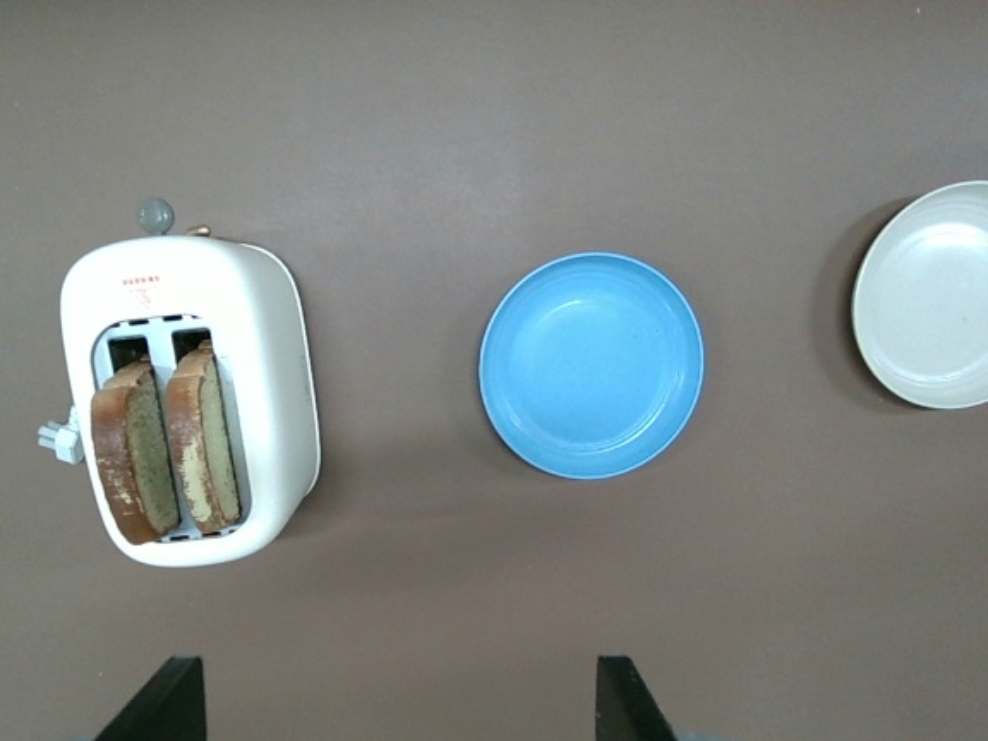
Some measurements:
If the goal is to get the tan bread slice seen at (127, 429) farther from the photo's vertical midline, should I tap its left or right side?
right
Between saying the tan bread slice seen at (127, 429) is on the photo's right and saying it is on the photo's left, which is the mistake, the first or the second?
the first
